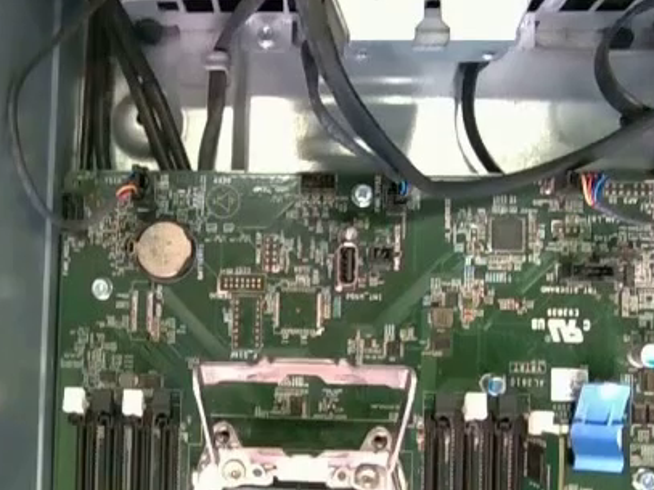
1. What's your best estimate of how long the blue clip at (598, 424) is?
About 0.030 m
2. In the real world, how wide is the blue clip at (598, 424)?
About 0.017 m
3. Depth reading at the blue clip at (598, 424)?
About 0.218 m
